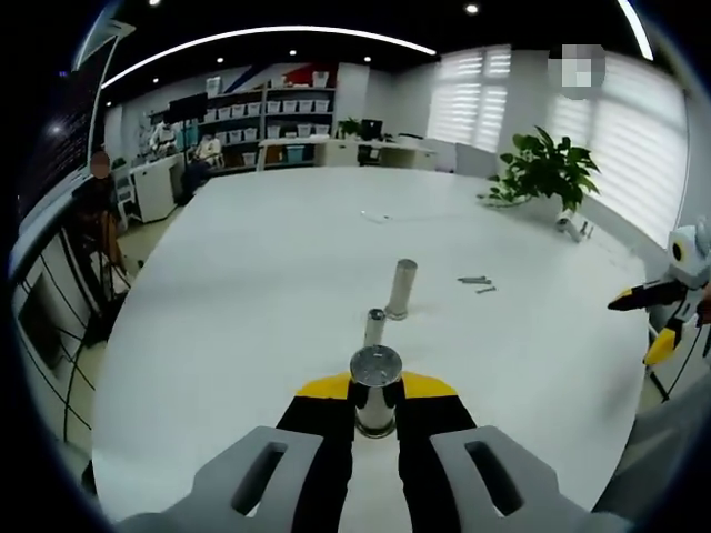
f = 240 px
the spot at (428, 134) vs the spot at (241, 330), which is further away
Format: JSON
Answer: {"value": "spot at (428, 134)"}
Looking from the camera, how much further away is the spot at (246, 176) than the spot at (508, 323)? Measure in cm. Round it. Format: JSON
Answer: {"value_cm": 50}
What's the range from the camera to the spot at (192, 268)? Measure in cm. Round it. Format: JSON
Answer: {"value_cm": 28}
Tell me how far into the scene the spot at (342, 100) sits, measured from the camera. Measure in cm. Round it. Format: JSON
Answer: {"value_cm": 408}
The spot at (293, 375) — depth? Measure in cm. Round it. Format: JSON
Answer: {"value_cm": 18}
